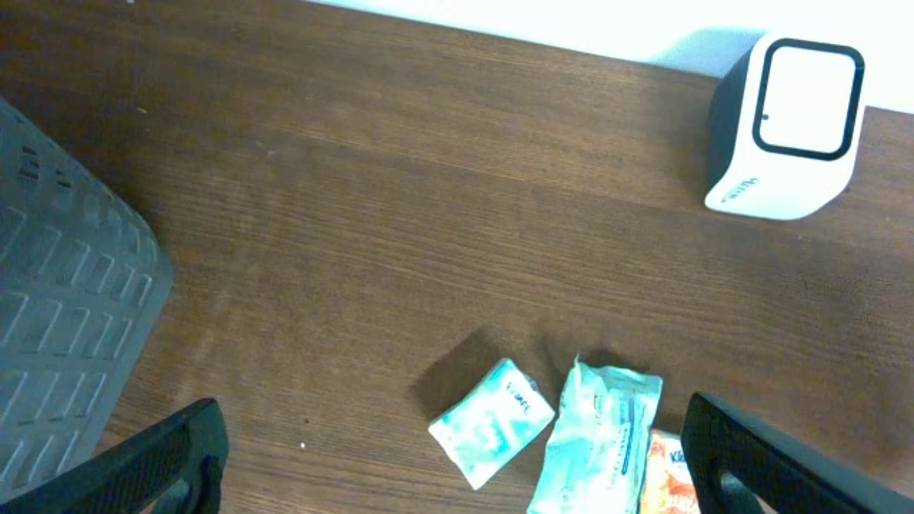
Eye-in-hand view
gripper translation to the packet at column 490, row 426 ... 23 millimeters to the right, then 170 millimeters down, then 163 millimeters forward
